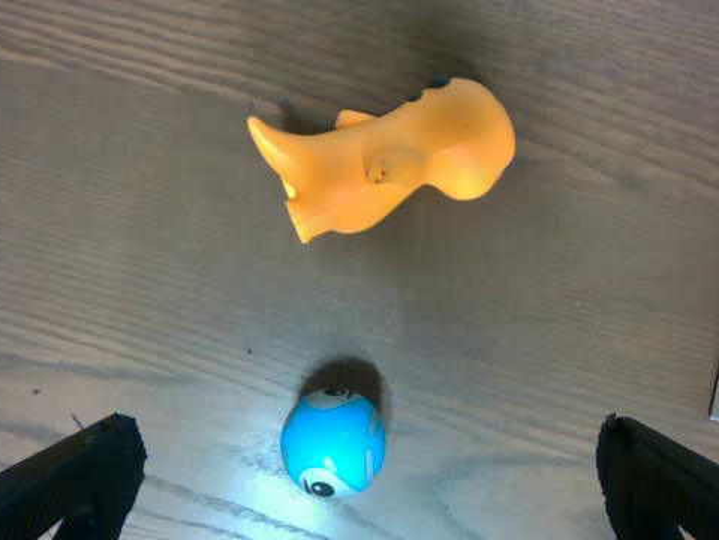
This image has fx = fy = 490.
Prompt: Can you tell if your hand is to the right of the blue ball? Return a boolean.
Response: True

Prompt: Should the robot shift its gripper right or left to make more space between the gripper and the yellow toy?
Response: Left.

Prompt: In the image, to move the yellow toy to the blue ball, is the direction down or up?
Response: Down.

